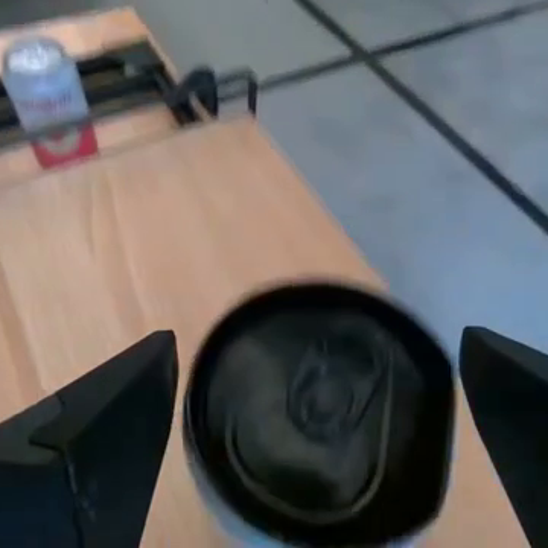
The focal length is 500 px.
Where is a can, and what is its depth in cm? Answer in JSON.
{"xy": [43, 81], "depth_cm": 43.4}
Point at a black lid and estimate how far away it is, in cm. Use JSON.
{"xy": [320, 402], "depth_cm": 9.5}
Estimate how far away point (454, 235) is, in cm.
148.7
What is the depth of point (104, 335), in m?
0.269
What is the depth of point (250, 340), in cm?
10.2
